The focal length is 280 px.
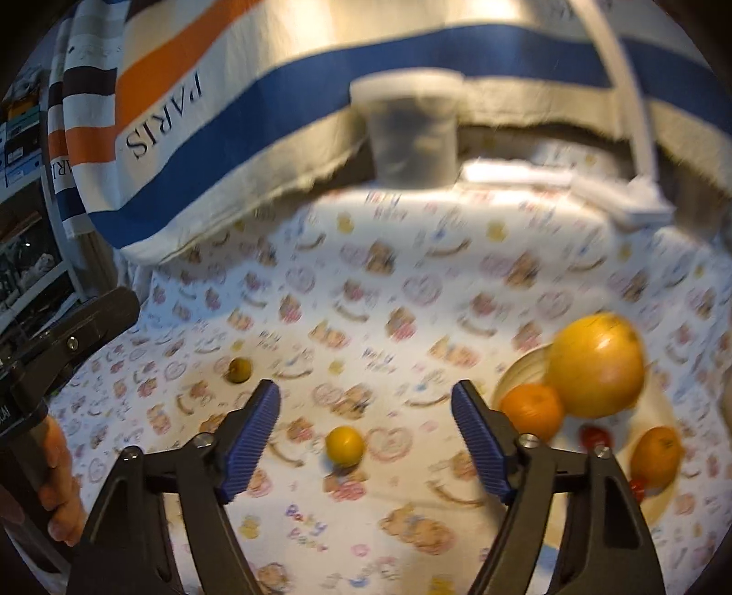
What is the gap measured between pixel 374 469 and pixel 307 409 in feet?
0.264

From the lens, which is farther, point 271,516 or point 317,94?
point 317,94

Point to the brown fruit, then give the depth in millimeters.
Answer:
(239,370), 250 millimeters

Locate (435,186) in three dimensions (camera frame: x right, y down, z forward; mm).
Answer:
(61, -107, 223)

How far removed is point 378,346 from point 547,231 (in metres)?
0.193

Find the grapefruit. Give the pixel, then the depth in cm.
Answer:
[597, 365], 13.1 cm

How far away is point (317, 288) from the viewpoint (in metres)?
0.302

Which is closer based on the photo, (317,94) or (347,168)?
(317,94)

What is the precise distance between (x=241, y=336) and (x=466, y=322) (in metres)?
0.259

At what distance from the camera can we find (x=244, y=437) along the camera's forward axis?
0.075m

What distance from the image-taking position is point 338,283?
0.950 feet

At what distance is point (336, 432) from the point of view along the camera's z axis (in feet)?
0.593

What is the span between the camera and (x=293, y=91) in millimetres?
169

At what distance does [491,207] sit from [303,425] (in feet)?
0.764

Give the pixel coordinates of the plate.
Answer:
[659,508]

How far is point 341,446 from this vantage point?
172 millimetres

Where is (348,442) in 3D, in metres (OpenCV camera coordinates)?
(-0.012, 0.089, 0.173)

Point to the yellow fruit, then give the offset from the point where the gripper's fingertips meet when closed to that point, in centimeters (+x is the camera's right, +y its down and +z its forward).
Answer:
(344,445), offset (-1.5, 5.5, 4.3)

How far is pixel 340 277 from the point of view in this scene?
284mm

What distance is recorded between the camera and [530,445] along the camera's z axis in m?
0.066

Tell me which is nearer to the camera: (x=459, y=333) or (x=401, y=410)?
(x=401, y=410)
